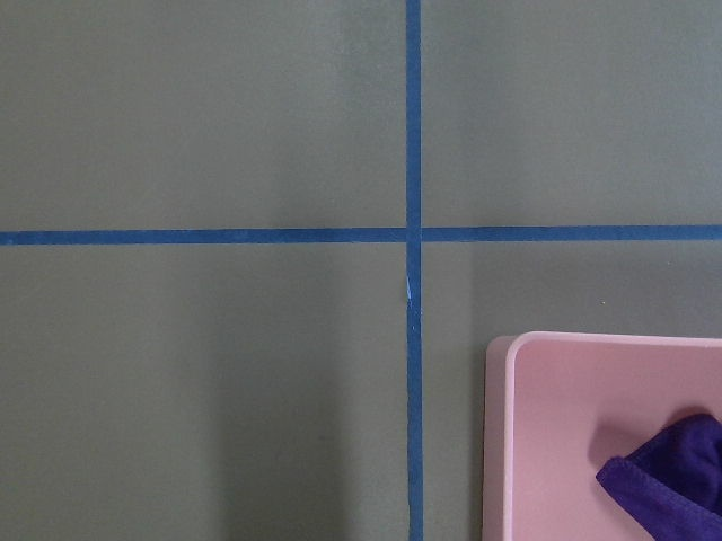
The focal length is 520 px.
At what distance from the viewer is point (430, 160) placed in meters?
0.363

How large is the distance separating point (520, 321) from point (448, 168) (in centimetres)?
11.6

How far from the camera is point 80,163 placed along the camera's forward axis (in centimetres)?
37.6

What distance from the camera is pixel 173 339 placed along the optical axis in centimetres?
36.6

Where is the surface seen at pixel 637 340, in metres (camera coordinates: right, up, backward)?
(0.133, -0.035, -0.251)

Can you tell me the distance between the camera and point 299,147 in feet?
1.207

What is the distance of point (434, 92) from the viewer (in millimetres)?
365

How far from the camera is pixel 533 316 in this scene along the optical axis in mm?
354

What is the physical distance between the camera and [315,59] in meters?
0.370

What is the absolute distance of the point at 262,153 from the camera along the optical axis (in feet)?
1.211

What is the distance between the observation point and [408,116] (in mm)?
365

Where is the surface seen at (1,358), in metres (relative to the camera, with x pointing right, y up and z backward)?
(-0.259, -0.065, -0.372)

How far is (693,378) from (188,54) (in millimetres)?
413

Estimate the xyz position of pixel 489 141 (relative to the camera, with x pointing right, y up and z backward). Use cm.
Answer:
(8.8, 8.8, -36.1)

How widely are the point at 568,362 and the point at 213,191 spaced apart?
270mm

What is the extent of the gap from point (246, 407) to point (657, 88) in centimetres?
35.8

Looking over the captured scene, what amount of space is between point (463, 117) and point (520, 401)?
19.8 cm

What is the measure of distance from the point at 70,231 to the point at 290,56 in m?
0.201

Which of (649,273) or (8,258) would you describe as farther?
(8,258)
